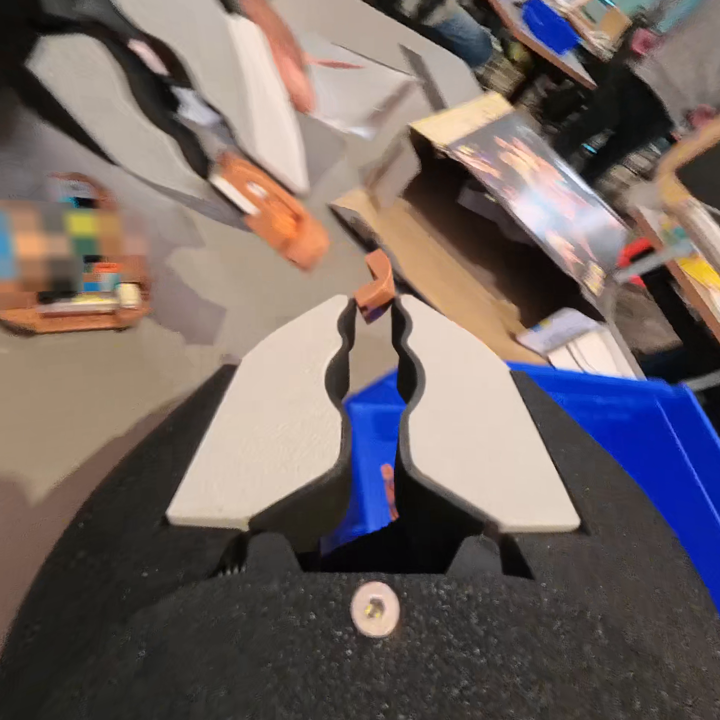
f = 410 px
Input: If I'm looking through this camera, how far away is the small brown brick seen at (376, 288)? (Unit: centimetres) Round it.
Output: Depth: 13 cm.
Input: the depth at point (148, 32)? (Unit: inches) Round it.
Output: That's 5 in.
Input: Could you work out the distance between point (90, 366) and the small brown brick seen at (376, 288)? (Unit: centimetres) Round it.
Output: Looks like 17 cm.
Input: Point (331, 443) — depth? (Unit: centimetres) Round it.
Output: Depth: 8 cm.
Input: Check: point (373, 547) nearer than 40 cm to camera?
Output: yes
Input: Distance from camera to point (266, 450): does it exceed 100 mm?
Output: no
